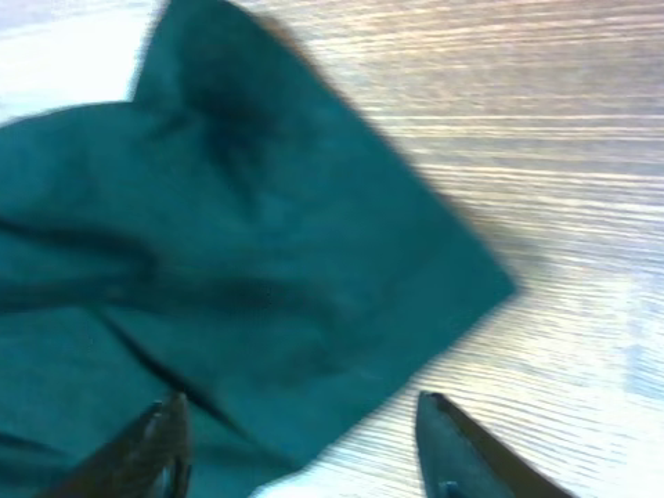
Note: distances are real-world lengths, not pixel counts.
- Estimate the distance that separates the spot at pixel (194, 212) and the spot at pixel (548, 447).
- 9 inches
- Looking from the camera, how much further away is the spot at pixel (67, 148) than the spot at pixel (548, 447)?
- 2 inches
- Please tell me the depth of the spot at pixel (441, 212) as seen from the camera.
- 9 inches
- Find the depth of the spot at pixel (122, 33).
- 11 inches
- Quick one: the spot at pixel (194, 212) or the spot at pixel (562, 408), which is farther out from the camera?
- the spot at pixel (194, 212)
- If you measured straight from the spot at pixel (67, 148) to the spot at pixel (122, 33) with a ruler, what would you get?
- 3 inches
- Could you estimate how far the spot at pixel (548, 436) is from the camera?
- 9 inches
